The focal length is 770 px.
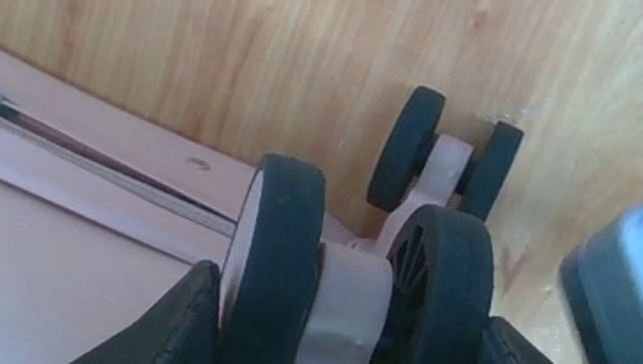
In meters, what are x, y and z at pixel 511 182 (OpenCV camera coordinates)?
(0.086, 0.001, 0.339)

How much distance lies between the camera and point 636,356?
0.375ft

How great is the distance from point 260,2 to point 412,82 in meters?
0.078

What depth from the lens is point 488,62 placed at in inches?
13.10

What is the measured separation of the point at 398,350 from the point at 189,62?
10.27 inches

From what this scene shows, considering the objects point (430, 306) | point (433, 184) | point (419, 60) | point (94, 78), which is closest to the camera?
point (430, 306)

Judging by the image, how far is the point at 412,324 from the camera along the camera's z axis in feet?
0.437

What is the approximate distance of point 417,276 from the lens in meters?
0.137

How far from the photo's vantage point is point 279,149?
36.4 cm

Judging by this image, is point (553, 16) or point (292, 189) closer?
point (292, 189)

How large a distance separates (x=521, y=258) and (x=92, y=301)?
8.15 inches

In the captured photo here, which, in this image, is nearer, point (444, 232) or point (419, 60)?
point (444, 232)

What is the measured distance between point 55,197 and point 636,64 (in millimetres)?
235

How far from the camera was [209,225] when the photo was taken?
9.52 inches

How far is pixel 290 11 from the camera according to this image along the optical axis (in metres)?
0.351

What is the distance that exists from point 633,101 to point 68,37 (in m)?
0.265

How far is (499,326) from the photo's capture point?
12.8cm

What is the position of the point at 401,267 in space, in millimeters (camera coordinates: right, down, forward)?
(16, 17, 145)

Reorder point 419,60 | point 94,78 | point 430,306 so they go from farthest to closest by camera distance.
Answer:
point 94,78
point 419,60
point 430,306

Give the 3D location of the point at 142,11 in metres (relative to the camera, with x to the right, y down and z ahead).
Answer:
(-0.084, -0.080, 0.369)

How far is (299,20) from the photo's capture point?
35.1 cm

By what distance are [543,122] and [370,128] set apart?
0.077 m

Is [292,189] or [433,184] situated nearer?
[292,189]
